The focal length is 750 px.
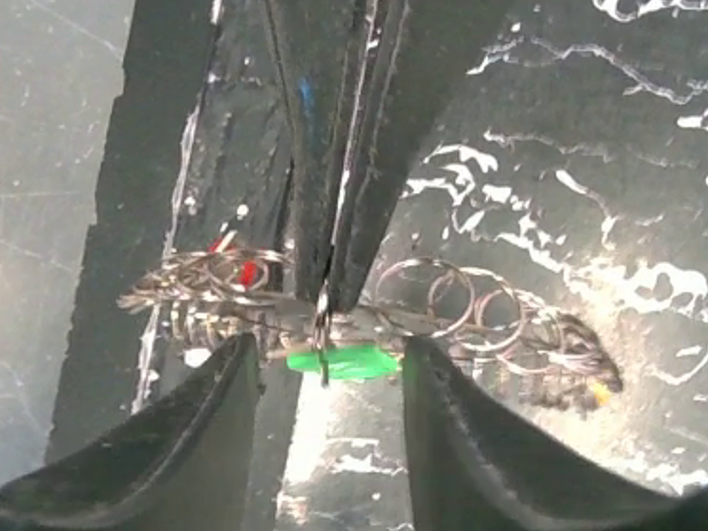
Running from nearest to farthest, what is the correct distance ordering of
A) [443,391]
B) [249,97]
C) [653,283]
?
[443,391] < [653,283] < [249,97]

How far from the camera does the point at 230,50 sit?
1.461 feet

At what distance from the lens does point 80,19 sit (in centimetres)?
46.3

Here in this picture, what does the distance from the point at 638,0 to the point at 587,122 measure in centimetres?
7.1

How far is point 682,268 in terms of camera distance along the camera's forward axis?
0.395 meters

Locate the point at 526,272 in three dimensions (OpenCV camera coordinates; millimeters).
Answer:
(94, 3, 408)

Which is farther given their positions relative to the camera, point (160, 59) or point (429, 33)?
point (160, 59)

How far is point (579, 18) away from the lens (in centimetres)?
40.8

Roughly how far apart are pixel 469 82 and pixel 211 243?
0.572ft

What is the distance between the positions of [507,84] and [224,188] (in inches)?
6.86

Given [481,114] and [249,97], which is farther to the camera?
[249,97]

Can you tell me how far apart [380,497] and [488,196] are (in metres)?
0.179

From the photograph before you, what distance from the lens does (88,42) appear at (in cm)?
46.1

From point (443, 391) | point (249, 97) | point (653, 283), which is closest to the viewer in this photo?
point (443, 391)

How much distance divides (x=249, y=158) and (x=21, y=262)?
161 millimetres

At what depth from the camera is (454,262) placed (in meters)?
0.416

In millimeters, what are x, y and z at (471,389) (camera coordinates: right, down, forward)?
(17, 18, 111)

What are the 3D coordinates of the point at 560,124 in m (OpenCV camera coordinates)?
(0.113, -0.077, 0.408)

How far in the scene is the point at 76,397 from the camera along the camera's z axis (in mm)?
453

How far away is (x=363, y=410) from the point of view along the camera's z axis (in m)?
0.422

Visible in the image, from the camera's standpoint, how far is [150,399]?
445 mm

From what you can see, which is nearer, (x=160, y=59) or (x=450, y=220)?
(x=450, y=220)

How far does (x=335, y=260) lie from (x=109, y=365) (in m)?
0.348
